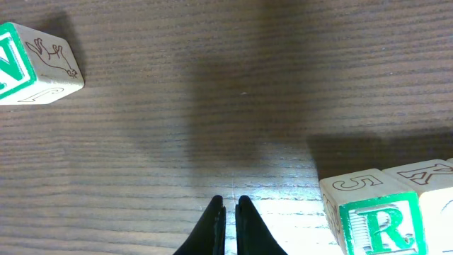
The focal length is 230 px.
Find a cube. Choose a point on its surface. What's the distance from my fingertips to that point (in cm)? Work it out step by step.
Where the fingertips would meet: pixel (225, 209), depth ≈ 9.5 cm
Cube: pixel (39, 71), depth ≈ 10.4 cm
Ahead = object depth - fingertip depth = 10.4 - 9.5 = 0.9 cm
Right of the fingertips ≈ -8.5 cm
Down from the fingertips ≈ -5.9 cm
Total distance = sqrt(ahead^2 + right^2 + down^2) = sqrt(0.9^2 + (-8.5)^2 + (-5.9)^2) = 10.4 cm
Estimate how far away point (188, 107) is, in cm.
12.5
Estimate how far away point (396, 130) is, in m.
0.113
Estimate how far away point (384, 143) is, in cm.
11.5
